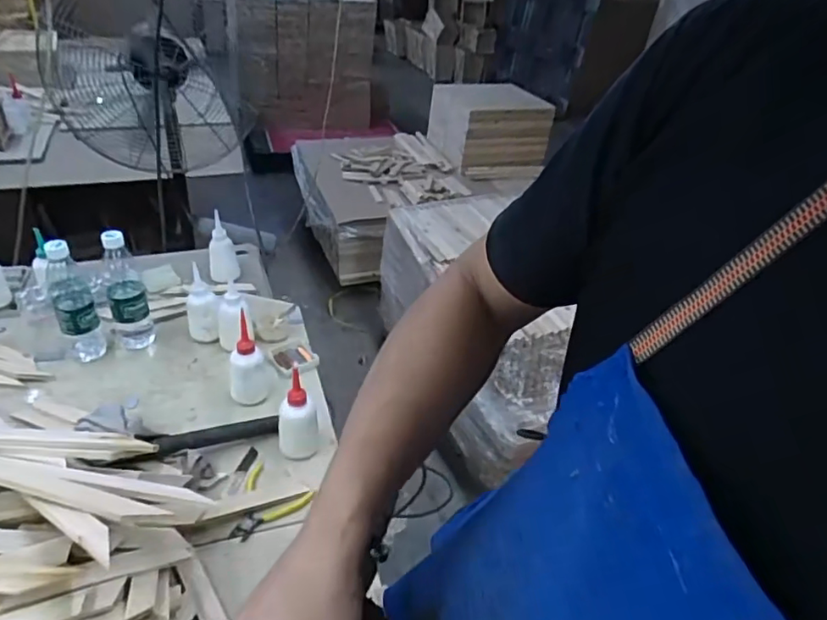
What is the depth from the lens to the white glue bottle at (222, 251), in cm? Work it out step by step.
Opposite edges: (215, 209), (226, 283)
Actual span across the view ≈ 16.6 cm
Span in pixels = √((226 − 215)² + (283 − 209)²) = 75 px
Focal length ≈ 570 px
Depth = focal length × actual span / span in pixels = 570 × 16.6 / 75 = 126.2 cm
